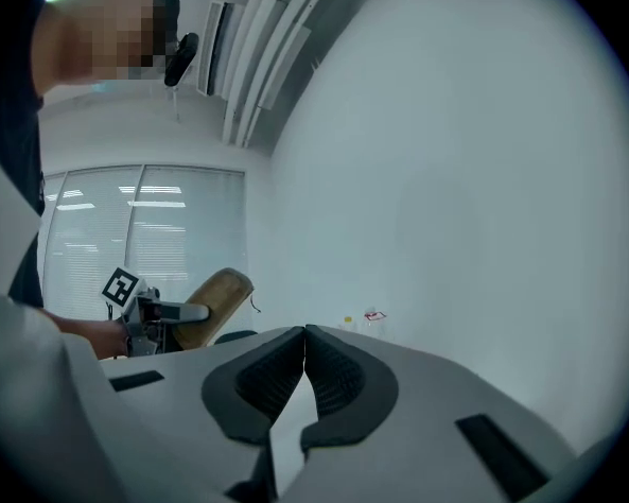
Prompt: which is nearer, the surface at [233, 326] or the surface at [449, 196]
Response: surface at [449, 196]

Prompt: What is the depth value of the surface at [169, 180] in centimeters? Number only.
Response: 116.5

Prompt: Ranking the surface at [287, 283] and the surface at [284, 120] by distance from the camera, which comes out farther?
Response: surface at [284, 120]

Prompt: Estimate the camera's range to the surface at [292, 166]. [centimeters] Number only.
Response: 117.7

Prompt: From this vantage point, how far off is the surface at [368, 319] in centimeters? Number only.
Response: 46.7

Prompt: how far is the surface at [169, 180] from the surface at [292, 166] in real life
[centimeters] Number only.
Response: 126.1

